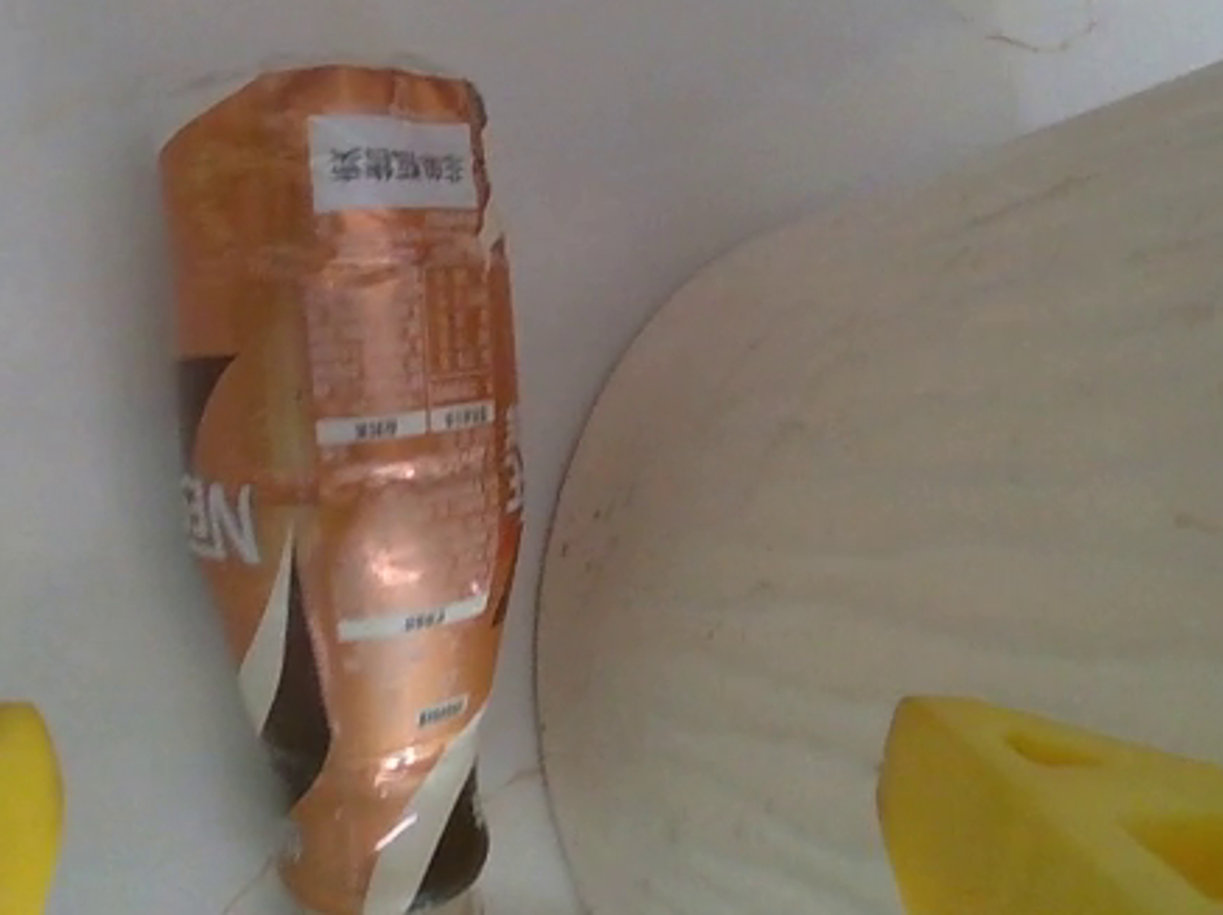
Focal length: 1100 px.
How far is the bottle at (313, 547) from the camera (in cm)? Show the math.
Actual size ≈ 5.2 cm
Endpoints: (194, 556), (518, 534)
Size in the image = √((518 - 194)² + (556 - 534)²) = 325 px
Depth = focal length · actual size / size in the image = 1100 · 5.2 / 325 = 17.6 cm
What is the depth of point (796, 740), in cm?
16.2
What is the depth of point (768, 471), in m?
0.18
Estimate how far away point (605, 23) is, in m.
0.26
